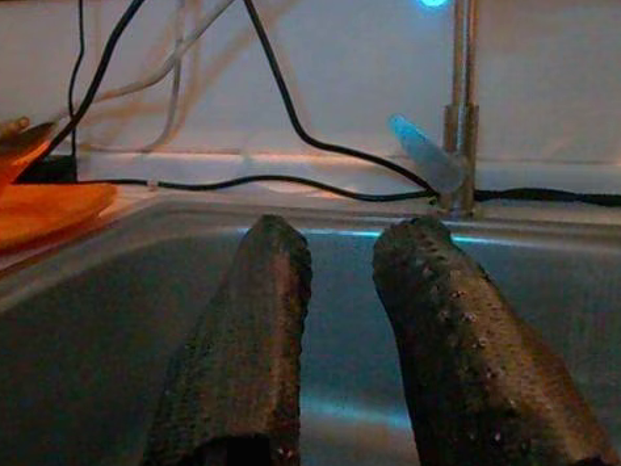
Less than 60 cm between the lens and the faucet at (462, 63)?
yes
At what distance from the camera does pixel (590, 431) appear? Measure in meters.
0.058 m
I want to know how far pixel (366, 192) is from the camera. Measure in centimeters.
48.2 cm
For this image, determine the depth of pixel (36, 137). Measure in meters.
0.325 m
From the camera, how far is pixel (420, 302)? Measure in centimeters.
8.0 cm
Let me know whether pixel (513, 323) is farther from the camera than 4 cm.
yes
